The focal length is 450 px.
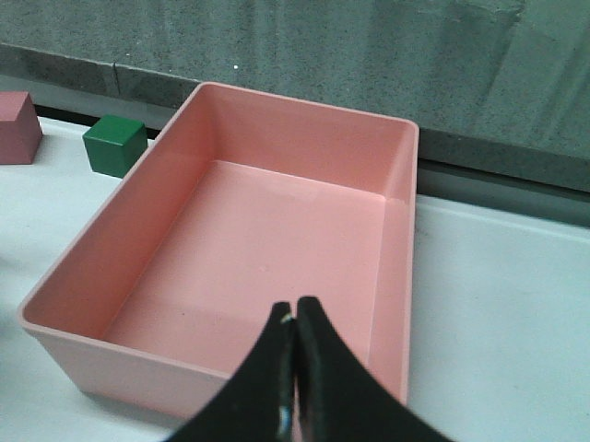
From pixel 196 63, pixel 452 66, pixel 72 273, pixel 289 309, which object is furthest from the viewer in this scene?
pixel 452 66

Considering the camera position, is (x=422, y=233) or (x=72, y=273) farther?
(x=422, y=233)

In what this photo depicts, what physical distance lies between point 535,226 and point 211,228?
1.228ft

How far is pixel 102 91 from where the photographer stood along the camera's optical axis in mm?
547

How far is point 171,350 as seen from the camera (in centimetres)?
37.1

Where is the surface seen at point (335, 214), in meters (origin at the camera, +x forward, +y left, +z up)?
(0.510, -0.048, -0.004)

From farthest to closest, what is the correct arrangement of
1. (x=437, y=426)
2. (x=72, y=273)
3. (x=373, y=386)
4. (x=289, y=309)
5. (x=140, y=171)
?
1. (x=140, y=171)
2. (x=437, y=426)
3. (x=72, y=273)
4. (x=289, y=309)
5. (x=373, y=386)

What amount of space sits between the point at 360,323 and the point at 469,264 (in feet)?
0.499

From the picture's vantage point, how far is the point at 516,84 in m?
0.589

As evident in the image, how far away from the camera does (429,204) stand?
54.6 centimetres

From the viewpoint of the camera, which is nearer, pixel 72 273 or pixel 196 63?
pixel 72 273

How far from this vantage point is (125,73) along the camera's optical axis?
20.60 inches

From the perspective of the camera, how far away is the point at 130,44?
1.841ft

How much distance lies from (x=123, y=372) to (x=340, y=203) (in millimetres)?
305

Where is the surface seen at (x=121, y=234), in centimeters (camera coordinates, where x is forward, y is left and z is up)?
(37.4, 14.0, -2.0)

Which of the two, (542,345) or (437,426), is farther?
(542,345)

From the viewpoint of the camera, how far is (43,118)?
0.596 m

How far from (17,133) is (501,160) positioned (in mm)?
529

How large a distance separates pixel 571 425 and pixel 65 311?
1.304 ft

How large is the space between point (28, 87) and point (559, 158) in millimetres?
627

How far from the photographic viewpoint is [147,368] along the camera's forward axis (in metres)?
0.278

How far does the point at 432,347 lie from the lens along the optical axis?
405 mm

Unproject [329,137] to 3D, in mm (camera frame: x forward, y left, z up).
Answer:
(504, -42, 81)
